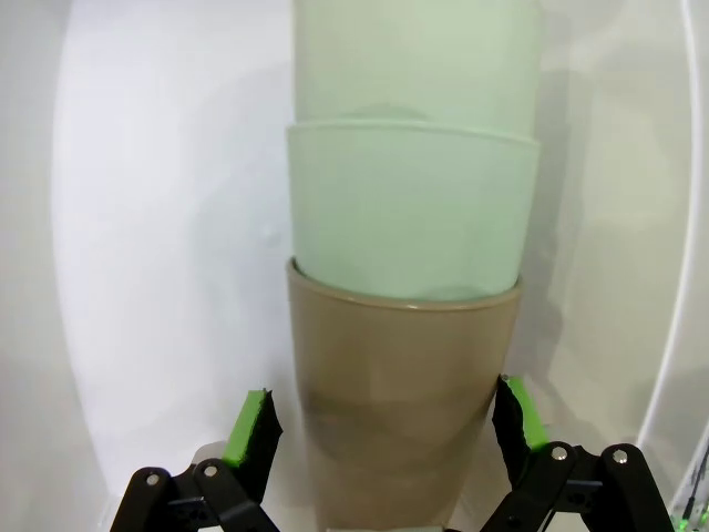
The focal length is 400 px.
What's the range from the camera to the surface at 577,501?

8.1 cm.

